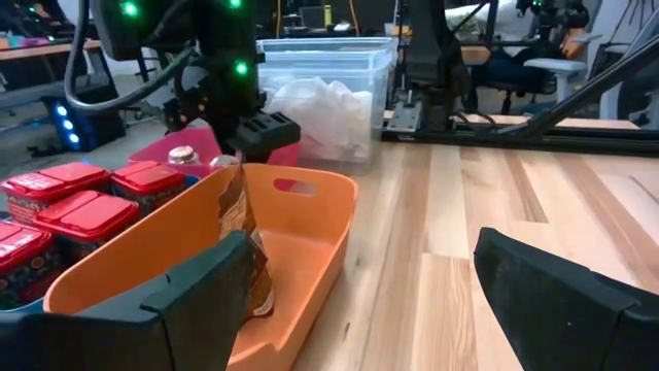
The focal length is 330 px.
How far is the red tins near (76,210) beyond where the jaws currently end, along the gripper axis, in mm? 147 mm
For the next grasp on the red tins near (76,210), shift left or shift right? Left
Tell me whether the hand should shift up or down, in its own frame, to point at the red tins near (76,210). Down
